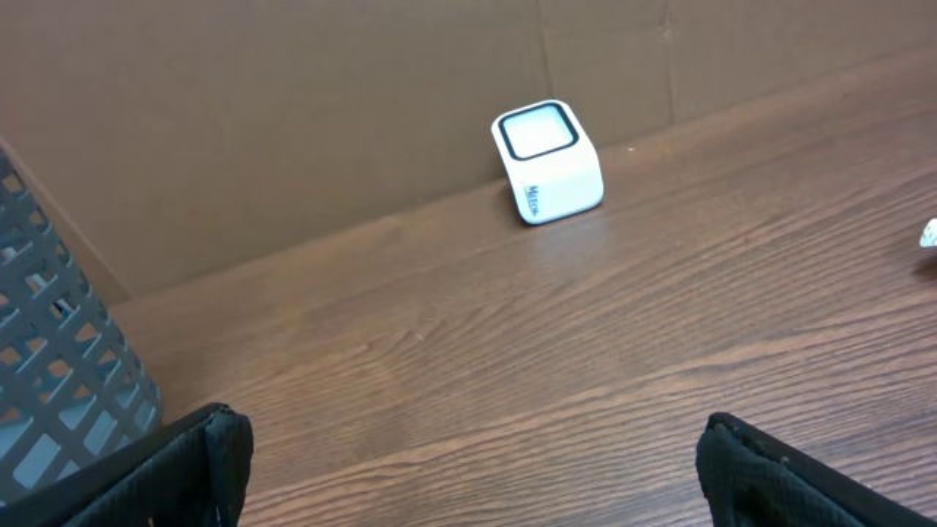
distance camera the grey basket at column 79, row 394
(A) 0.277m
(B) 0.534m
A
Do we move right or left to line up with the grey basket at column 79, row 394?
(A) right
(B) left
B
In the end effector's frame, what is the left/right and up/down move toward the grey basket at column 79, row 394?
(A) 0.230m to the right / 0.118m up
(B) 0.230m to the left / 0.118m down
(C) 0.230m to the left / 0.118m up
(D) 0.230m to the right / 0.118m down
B
